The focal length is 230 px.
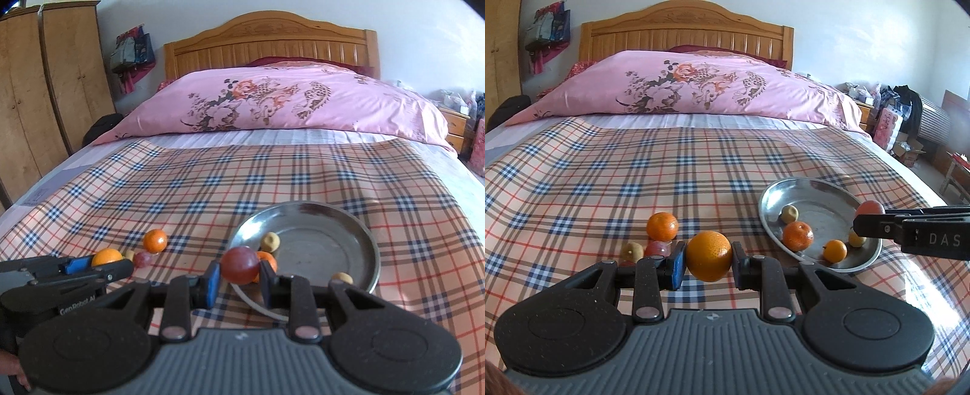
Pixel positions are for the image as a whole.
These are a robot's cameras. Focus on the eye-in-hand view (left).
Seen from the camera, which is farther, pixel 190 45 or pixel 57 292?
pixel 190 45

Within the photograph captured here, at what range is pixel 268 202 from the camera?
1.376ft

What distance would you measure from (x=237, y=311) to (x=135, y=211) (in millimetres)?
341

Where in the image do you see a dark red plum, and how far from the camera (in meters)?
[239,265], 0.135 meters

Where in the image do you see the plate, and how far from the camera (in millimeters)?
(372, 243), 280 millimeters

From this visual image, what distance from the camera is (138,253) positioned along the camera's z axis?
0.333 metres

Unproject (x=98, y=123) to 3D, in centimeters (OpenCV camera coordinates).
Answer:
(-140.6, -87.1, 175.8)

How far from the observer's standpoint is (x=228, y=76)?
844mm

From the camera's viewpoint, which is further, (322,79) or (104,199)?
(322,79)

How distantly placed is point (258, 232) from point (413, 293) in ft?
0.822

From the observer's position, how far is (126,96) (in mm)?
2082

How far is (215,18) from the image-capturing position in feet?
4.805

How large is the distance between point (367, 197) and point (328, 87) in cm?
65.9

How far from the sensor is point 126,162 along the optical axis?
2.173 feet

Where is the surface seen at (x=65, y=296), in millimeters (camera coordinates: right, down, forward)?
(-113, 53, 104)

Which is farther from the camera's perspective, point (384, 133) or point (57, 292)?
point (384, 133)

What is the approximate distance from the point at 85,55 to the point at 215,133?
2.018 meters

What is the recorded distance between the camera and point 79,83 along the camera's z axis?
149.0cm

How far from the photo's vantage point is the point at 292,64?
133.4 centimetres
